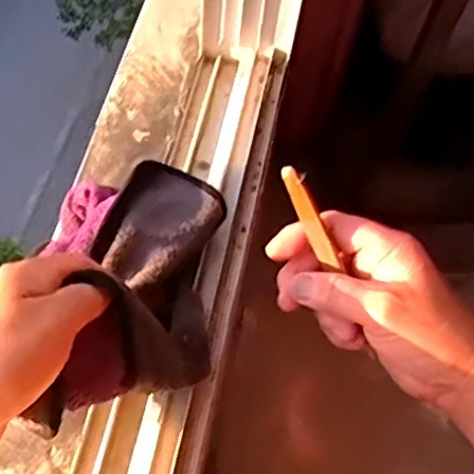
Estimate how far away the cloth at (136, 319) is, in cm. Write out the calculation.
Opposite edges: (145, 160), (55, 434)
True size ≈ 18.1 cm
Size in pixels = √((145 − 55)² + (434 − 160)²) = 288 px
Focal length ≈ 650 px
Distance from the camera = focal length × true size ÷ size in pixels = 650 × 18.1 ÷ 288 = 40.9 cm
